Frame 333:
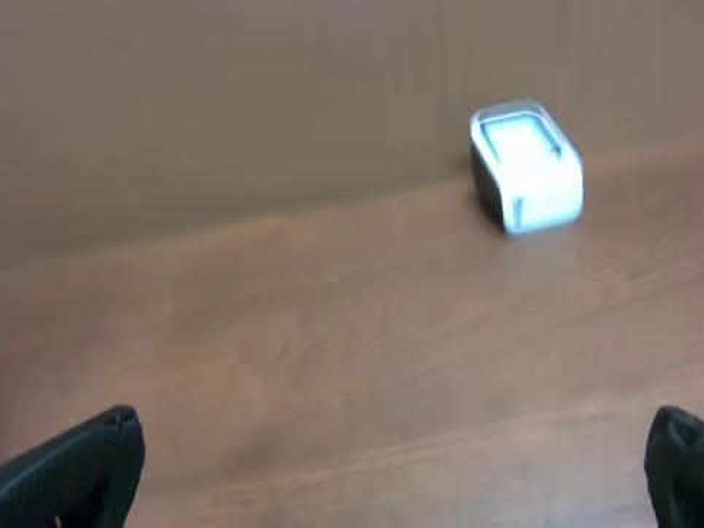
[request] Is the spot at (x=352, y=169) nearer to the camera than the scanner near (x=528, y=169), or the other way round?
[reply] The scanner near (x=528, y=169) is closer.
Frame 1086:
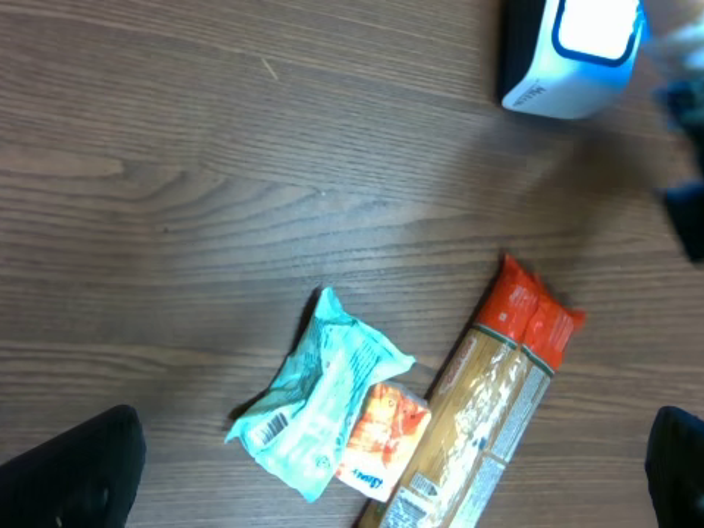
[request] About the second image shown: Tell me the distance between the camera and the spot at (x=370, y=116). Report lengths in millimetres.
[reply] Maybe 369 mm.
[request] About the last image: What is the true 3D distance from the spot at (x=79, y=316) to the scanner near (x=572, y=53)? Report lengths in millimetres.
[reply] I'd say 389 mm.
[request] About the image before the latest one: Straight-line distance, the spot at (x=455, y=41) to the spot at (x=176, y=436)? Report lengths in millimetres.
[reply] Estimated: 497 mm.
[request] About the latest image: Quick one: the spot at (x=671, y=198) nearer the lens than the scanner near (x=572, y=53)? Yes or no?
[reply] Yes.
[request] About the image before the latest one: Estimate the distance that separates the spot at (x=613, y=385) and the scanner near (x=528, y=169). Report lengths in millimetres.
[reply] 239 mm
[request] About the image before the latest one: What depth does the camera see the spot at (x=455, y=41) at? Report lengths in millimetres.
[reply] I'd estimate 546 mm.
